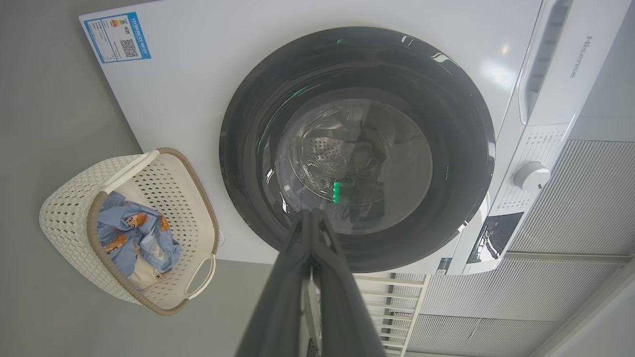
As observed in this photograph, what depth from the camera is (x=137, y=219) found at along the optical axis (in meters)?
0.436

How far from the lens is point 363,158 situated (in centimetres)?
49.6

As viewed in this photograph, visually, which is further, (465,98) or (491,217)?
(491,217)

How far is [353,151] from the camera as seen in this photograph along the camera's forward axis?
49.4cm

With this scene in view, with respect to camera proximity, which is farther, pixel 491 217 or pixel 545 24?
pixel 491 217

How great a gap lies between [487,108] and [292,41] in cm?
31.3

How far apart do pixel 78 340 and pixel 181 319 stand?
11.74 inches

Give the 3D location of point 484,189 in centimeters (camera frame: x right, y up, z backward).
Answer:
(28.3, -2.5, -41.1)

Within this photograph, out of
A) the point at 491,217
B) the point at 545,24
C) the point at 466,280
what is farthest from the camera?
the point at 466,280

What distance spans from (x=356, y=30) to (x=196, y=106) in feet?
0.933

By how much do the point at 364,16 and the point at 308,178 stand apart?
1.041 feet

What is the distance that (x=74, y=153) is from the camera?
38.4 centimetres

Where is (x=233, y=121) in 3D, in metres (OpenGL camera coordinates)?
(-0.133, 0.085, -0.391)

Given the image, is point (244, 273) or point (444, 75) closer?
point (444, 75)

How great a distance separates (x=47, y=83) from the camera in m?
0.339

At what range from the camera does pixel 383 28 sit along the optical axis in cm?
32.8

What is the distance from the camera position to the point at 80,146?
394mm

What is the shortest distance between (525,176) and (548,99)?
0.438 feet

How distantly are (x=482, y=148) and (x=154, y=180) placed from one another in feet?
1.968

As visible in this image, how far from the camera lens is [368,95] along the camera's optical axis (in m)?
0.378

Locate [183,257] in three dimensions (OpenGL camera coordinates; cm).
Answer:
(-30.0, -18.5, -54.5)

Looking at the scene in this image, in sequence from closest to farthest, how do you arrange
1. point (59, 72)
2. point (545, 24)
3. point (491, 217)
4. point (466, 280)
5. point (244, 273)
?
point (545, 24)
point (59, 72)
point (491, 217)
point (244, 273)
point (466, 280)

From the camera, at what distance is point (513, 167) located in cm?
42.9
